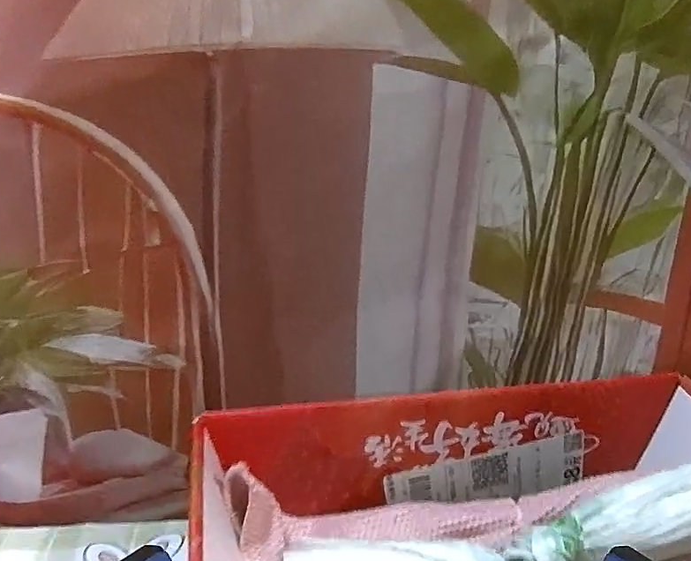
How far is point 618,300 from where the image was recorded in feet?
1.769

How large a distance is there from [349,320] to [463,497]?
0.571 feet

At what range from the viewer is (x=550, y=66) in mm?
450

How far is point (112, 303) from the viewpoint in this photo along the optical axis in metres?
0.455

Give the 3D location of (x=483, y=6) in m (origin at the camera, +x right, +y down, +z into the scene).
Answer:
(0.091, -0.194, 0.426)

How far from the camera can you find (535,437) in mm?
368

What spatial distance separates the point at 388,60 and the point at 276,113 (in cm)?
8.2

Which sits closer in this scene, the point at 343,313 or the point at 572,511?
the point at 572,511

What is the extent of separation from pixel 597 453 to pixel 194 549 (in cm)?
25.8

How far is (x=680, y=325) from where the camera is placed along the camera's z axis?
0.536m

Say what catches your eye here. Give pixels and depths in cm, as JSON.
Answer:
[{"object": "red box", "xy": [300, 437], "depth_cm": 34.3}]

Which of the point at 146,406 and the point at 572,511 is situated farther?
the point at 146,406

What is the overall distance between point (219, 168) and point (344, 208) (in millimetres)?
92

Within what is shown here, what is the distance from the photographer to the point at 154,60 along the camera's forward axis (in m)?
0.401

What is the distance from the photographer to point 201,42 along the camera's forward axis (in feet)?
1.321

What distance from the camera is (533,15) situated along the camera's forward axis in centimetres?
43.3

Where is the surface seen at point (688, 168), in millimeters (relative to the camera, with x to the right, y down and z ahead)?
(279, -102, 490)
